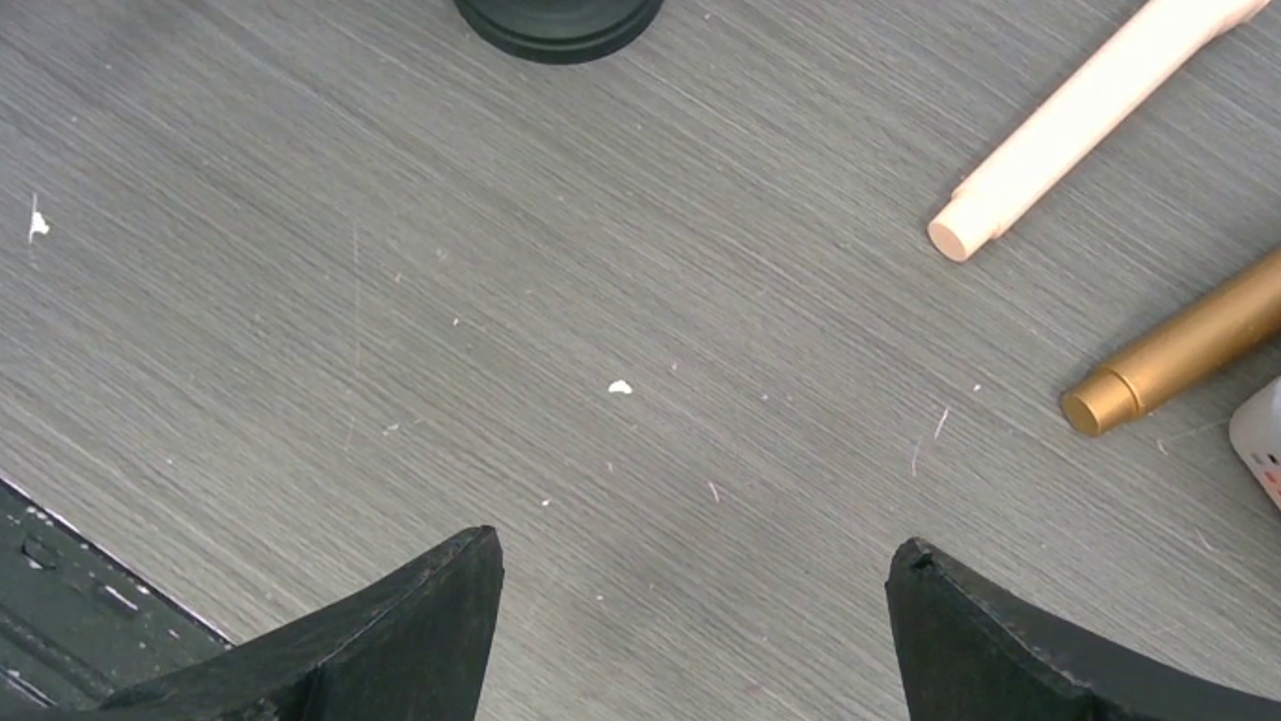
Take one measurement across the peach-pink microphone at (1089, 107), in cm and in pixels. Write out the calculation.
True span ≈ 3.1 cm
Edge pixels: (1067, 82), (1110, 131)
Span in the image = √((1110 − 1067)² + (131 − 82)²) = 65 px
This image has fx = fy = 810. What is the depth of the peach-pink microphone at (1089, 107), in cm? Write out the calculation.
Distance = focal length × true span ÷ span in the image = 810 × 3.1 ÷ 65 = 38.6 cm
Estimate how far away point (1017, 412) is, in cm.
38.7
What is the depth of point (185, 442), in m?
0.360
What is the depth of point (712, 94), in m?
0.400
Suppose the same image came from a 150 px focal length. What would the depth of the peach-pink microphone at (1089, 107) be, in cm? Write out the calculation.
Distance = focal length × true span ÷ span in the image = 150 × 3.1 ÷ 65 = 7.2 cm
